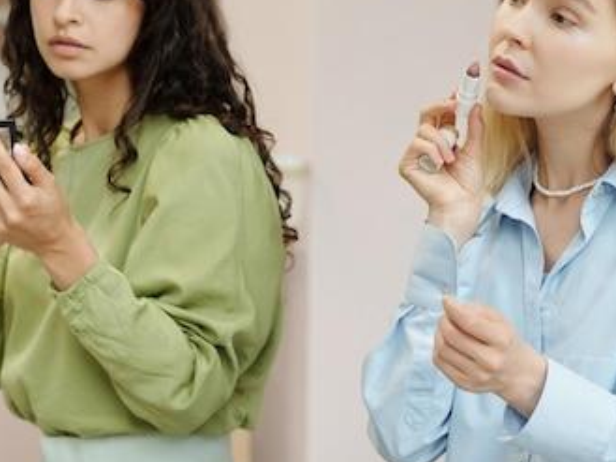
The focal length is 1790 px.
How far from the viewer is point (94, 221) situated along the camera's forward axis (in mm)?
2446

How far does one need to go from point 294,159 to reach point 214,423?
1.58 meters

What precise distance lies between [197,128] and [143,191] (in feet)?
0.37

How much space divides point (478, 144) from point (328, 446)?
2.04 metres

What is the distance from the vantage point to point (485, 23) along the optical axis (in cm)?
418

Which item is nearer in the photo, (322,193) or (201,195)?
(201,195)

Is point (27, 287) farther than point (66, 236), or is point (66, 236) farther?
point (27, 287)

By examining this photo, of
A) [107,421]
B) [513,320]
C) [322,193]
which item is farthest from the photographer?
[322,193]

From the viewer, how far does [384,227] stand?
13.3 ft

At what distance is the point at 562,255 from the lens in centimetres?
199

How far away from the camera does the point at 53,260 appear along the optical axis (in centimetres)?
214

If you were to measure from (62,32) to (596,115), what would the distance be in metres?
0.73

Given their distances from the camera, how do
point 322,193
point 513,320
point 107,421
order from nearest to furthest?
point 513,320 → point 107,421 → point 322,193

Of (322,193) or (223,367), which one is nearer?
(223,367)

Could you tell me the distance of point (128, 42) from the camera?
7.82 feet

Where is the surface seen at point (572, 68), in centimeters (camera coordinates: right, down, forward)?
(29, -18, 194)

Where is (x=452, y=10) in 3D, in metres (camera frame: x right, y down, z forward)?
(0.33, -0.51, 4.12)

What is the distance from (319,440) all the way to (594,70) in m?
2.17

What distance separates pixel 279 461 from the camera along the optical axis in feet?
13.5

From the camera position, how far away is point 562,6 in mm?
1953

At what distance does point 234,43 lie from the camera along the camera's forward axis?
13.9 feet

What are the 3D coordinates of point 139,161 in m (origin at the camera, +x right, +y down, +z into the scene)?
(-0.23, -0.09, 2.41)

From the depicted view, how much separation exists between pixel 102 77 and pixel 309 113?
1.52 m
